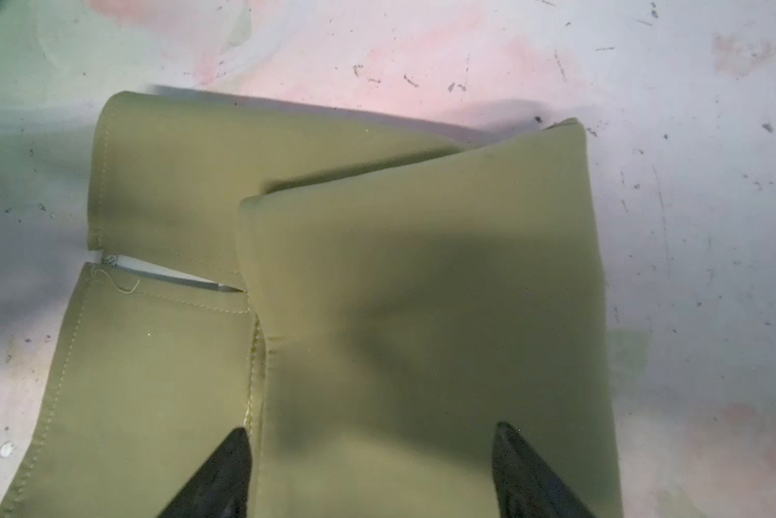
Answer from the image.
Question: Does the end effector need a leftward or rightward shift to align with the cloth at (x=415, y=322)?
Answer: Right

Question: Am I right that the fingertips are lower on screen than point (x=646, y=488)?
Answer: No

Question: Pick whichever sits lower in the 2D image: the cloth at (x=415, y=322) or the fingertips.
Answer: The fingertips

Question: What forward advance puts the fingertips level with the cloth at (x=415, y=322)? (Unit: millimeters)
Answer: 53 mm

